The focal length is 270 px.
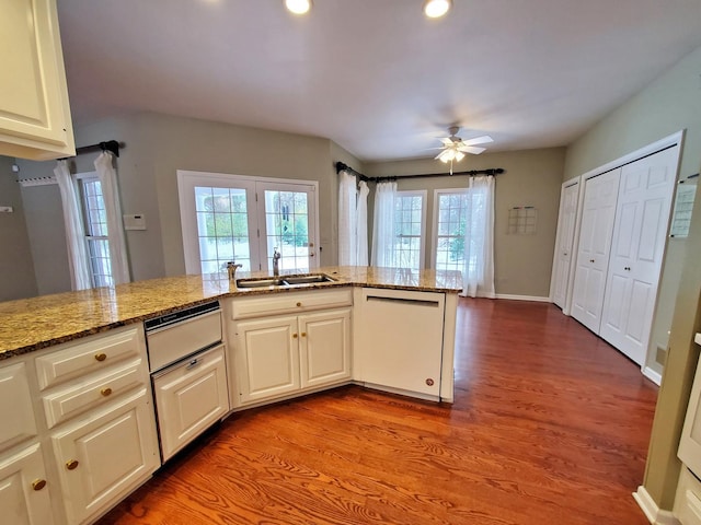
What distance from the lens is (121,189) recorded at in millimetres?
3143

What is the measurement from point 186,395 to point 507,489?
173 cm

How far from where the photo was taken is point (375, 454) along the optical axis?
1560mm

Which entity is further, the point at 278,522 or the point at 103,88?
the point at 103,88

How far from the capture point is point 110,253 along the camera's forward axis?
129 inches

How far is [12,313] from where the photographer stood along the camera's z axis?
1268 millimetres

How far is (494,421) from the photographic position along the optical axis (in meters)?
1.81

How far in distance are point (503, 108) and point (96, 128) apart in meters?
4.65

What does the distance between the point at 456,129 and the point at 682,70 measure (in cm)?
184

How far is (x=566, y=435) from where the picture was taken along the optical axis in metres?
1.68

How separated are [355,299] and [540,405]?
5.10 ft

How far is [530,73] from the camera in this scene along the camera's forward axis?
2.27 meters

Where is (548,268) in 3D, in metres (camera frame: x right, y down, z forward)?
(3.36, 0.10, 4.59)

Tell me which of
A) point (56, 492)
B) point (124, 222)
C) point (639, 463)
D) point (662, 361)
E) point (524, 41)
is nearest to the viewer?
point (56, 492)

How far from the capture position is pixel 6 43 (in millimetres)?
1096

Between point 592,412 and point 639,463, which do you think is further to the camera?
point 592,412

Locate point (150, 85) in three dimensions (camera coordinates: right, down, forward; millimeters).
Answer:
(-1793, -1586, 2422)

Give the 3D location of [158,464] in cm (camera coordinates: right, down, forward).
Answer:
(-97, 102, 136)

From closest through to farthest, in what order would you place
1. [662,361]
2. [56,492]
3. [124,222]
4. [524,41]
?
[56,492]
[524,41]
[662,361]
[124,222]

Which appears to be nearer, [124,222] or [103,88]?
[103,88]

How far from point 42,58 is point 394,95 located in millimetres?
2423

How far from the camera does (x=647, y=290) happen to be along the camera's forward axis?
2449mm

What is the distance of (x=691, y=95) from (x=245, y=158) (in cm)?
414
